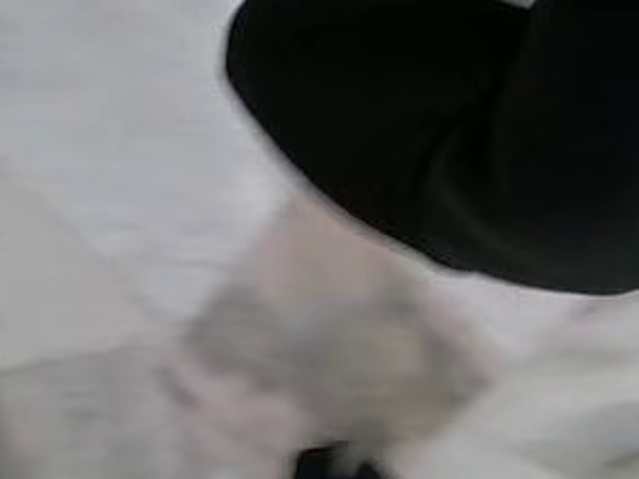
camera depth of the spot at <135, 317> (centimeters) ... 85
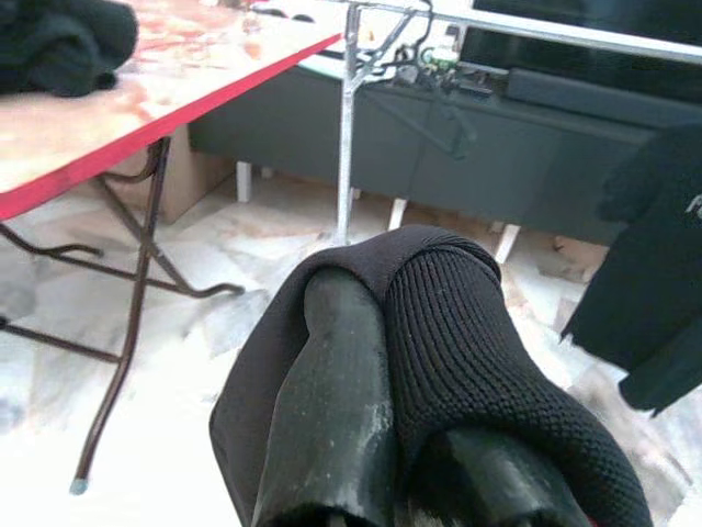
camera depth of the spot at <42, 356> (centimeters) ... 96
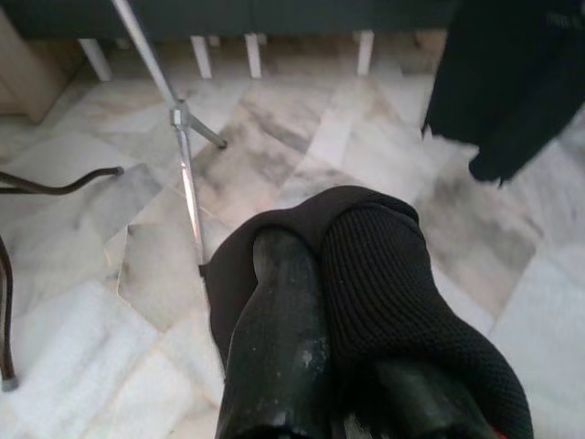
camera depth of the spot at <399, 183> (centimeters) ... 100
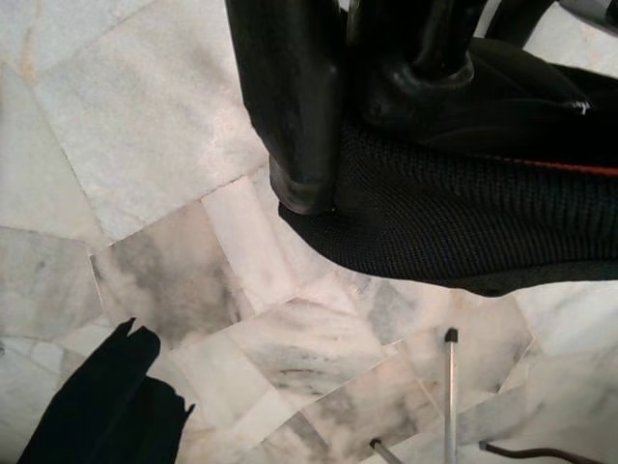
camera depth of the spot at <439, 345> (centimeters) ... 93
